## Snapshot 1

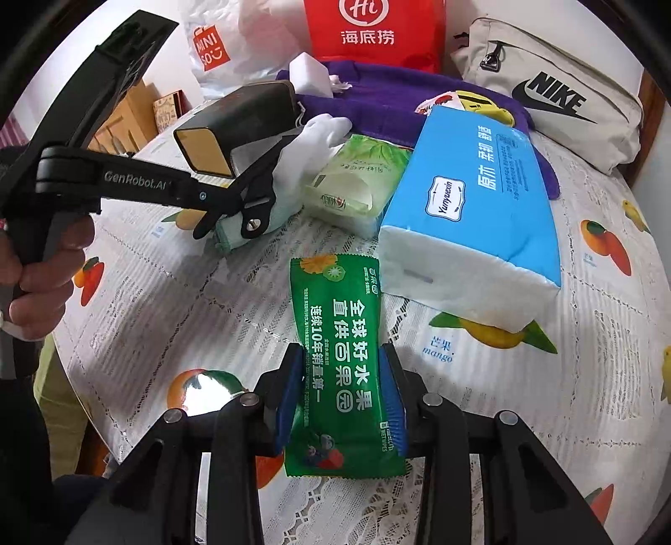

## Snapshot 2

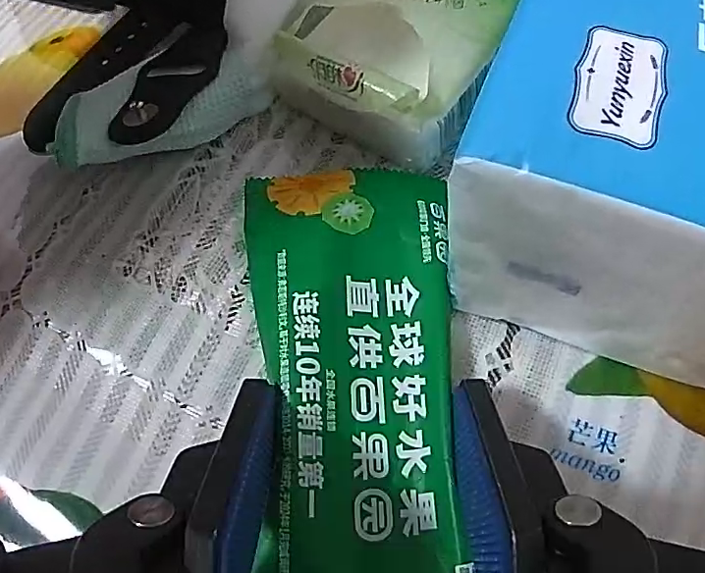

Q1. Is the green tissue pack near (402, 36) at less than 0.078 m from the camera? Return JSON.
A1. {"result": false}

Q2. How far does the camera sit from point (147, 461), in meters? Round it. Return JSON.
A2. {"result_m": 0.13}

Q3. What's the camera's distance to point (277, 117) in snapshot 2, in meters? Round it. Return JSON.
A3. {"result_m": 0.17}

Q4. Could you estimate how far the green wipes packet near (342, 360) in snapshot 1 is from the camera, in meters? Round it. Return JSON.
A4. {"result_m": 0.11}

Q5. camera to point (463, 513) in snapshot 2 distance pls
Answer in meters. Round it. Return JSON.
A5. {"result_m": 0.11}

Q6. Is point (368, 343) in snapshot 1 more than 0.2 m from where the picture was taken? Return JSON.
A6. {"result": false}

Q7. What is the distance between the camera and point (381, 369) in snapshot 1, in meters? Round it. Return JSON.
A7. {"result_m": 0.10}

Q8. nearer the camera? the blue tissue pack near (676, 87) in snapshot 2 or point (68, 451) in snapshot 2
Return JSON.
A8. {"result": "blue tissue pack near (676, 87) in snapshot 2"}

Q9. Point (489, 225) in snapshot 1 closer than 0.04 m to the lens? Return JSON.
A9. {"result": false}

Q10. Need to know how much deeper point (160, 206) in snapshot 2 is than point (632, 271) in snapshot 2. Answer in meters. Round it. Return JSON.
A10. {"result_m": 0.06}

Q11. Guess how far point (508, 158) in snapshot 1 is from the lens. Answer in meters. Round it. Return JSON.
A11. {"result_m": 0.12}

